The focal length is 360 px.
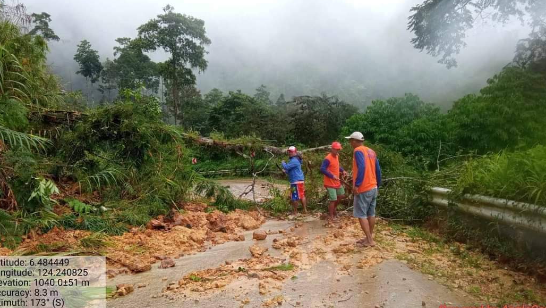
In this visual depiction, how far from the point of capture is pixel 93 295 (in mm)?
3376

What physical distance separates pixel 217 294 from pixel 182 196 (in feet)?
15.0

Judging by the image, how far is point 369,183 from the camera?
16.2ft

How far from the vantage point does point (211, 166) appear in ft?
71.5

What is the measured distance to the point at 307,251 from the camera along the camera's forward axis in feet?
15.6

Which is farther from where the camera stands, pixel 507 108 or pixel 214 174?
pixel 214 174

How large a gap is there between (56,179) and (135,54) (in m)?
33.4

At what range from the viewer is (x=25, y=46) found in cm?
854

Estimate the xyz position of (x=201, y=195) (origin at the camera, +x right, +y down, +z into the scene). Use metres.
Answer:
(-1.70, 0.99, 8.69)

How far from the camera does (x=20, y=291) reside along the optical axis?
319 centimetres

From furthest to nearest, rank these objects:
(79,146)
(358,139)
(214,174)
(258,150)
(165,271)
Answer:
(214,174) → (258,150) → (79,146) → (358,139) → (165,271)

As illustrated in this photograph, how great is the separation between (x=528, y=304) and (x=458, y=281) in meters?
0.62

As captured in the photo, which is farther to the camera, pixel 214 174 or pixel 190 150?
pixel 214 174

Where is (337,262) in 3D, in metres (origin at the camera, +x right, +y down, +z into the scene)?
(0.76, 1.27, 4.26)

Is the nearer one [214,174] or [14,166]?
[14,166]

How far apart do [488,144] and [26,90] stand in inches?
522

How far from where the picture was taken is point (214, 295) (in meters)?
3.41

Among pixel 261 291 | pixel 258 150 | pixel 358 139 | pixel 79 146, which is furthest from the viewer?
pixel 258 150

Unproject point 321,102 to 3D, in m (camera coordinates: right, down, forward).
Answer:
(4.32, -4.57, 32.38)

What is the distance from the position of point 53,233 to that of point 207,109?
3319cm

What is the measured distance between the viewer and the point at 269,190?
862cm

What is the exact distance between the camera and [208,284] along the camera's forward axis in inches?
144

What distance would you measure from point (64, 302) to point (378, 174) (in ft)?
13.3
